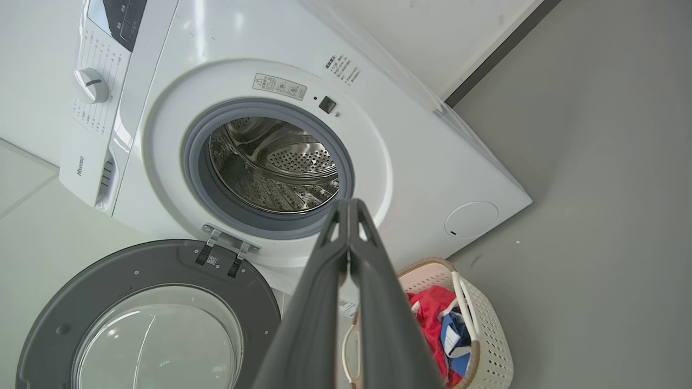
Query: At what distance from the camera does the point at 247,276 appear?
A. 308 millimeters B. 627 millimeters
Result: B.
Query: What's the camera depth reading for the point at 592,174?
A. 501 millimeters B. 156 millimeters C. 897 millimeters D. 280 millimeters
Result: A.
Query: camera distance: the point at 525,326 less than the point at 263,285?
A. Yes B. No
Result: A.
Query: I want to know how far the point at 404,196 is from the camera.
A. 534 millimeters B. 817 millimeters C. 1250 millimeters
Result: A.
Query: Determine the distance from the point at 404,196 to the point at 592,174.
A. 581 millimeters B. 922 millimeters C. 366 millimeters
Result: C.
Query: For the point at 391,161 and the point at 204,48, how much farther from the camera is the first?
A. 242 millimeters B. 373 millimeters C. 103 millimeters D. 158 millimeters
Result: C.
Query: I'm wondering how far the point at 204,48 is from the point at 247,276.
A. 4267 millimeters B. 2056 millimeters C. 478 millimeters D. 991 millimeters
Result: C.
